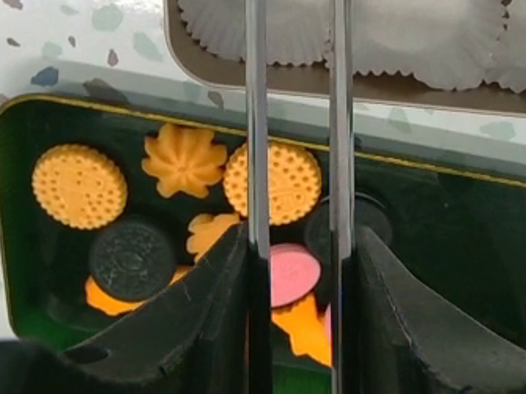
Would cropping away the right half of this picture keep the orange cookie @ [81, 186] in view?

yes

Suppose two copies of the dark round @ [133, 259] slid sideways at the same speed in opposite directions. Which way, left or right, is the one that exits the photo first going?

left

